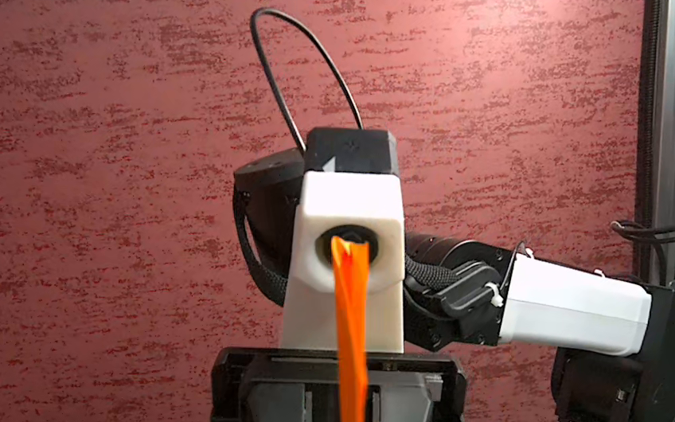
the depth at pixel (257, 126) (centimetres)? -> around 72.7 centimeters
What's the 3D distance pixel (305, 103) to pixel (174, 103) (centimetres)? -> around 16.7 centimeters
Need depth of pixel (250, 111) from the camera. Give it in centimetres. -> around 72.5 centimeters
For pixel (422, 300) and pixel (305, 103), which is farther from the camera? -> pixel (305, 103)
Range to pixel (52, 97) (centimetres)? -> around 72.4 centimeters
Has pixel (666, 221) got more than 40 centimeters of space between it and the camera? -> yes
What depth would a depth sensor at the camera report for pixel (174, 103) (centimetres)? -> around 72.4 centimeters
